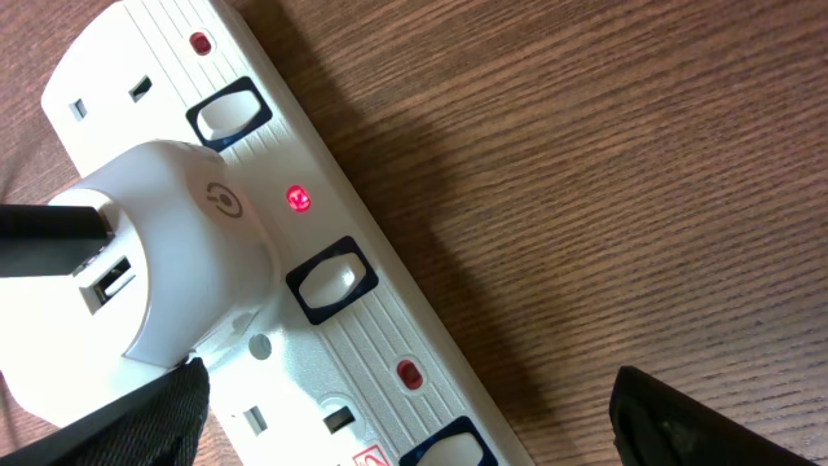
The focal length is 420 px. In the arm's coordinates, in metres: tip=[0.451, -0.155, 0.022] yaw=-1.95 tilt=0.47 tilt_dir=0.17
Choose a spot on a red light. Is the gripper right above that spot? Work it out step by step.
Red light: pixel (298, 196)
Where the gripper would land: (419, 371)
Error right in the image: about -0.033 m
Error up in the image: about 0.044 m
Image right, in the arm's axes = (cos(yaw), sin(yaw)) = (cos(-1.95), sin(-1.95)) = (-0.370, -0.929)
Image up, in the arm's axes = (-sin(yaw), cos(yaw)) = (0.929, -0.370)
Move = error right * image right + error up * image up = -0.033 * (-0.370, -0.929) + 0.044 * (0.929, -0.370) = (0.053, 0.014) m
New position = tip + move = (0.451, -0.155) + (0.053, 0.014) = (0.504, -0.141) m
Length of the move = sqrt(0.053^2 + 0.014^2) = 0.055 m
Lined up (within 0.02 m)? 0.055 >= 0.02, so no
